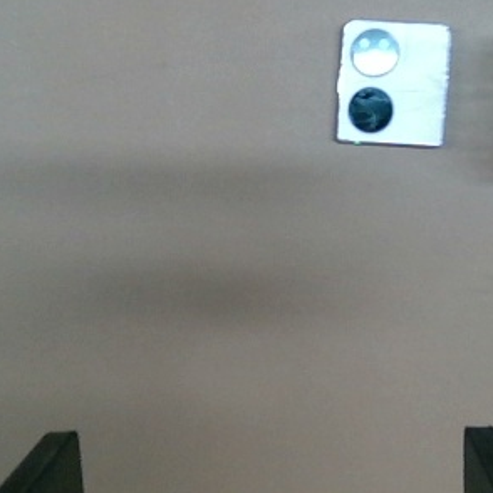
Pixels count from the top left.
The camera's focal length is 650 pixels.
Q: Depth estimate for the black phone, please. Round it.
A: no black phone visible
